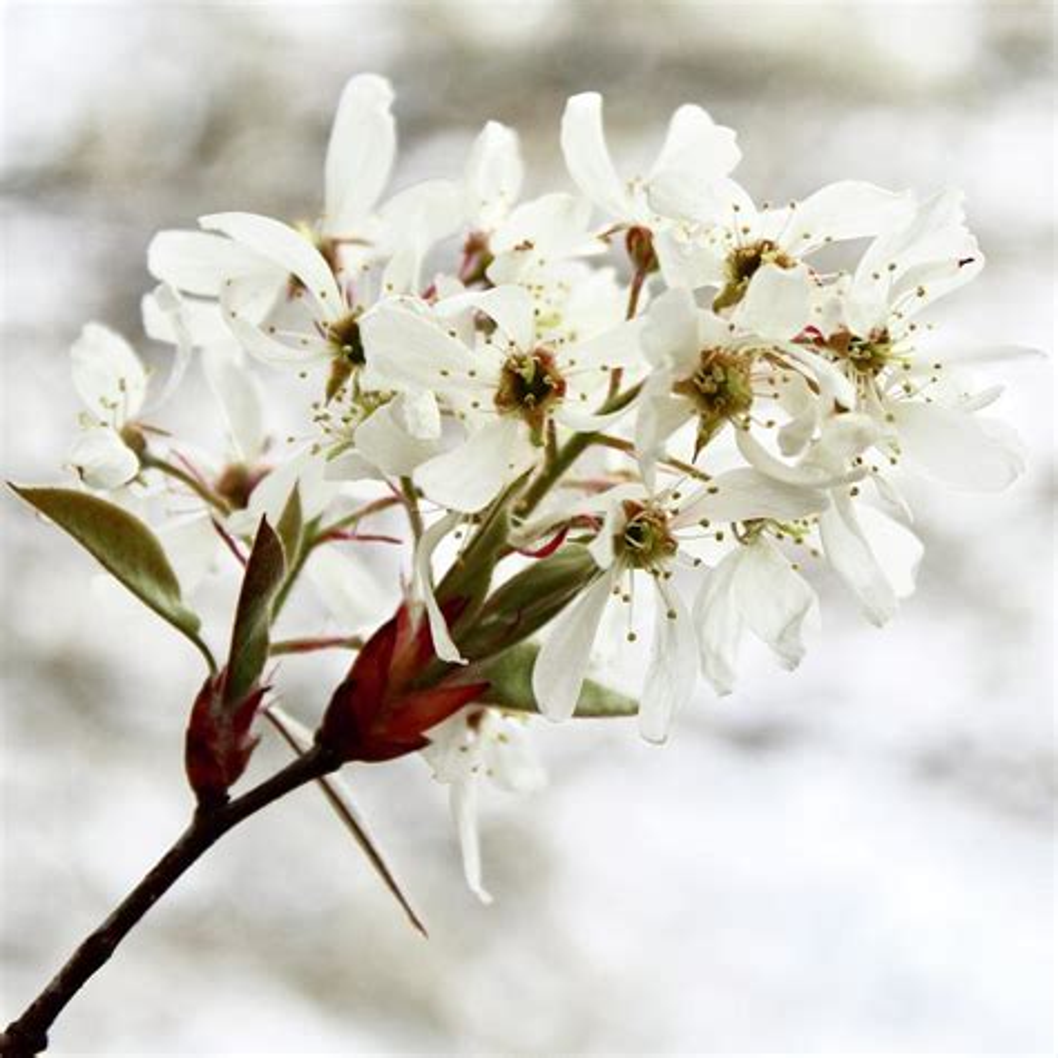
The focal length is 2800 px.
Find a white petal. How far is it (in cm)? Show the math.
Location: (668, 666)
Endpoints: (657, 742), (677, 594)
Apparent size = sqrt((677 - 657)^2 + (742 - 594)^2) = 149 px
Actual size ≈ 1.1 cm
Distance from the camera = focal length * actual size / apparent size = 2800 * 1.1 / 149 = 20.7 cm
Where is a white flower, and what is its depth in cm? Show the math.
Location: (911, 356)
Endpoints: (889, 231), (951, 485)
Apparent size = sqrt((951 - 889)^2 + (485 - 231)^2) = 261 px
Actual size ≈ 1.9 cm
Distance from the camera = focal length * actual size / apparent size = 2800 * 1.9 / 261 = 20.4 cm
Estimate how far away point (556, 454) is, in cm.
20.4
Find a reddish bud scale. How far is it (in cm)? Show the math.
Location: (393, 695)
Endpoints: (342, 757), (463, 601)
Apparent size = sqrt((463 - 342)^2 + (757 - 601)^2) = 197 px
Actual size ≈ 1.4 cm
Distance from the camera = focal length * actual size / apparent size = 2800 * 1.4 / 197 = 19.9 cm
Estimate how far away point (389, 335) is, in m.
0.195
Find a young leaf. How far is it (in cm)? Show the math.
Location: (342, 809)
Endpoints: (275, 706), (425, 934)
Apparent size = sqrt((425 - 275)^2 + (934 - 706)^2) = 273 px
Actual size ≈ 2.1 cm
Distance from the camera = focal length * actual size / apparent size = 2800 * 2.1 / 273 = 21.5 cm
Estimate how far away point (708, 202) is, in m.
0.197
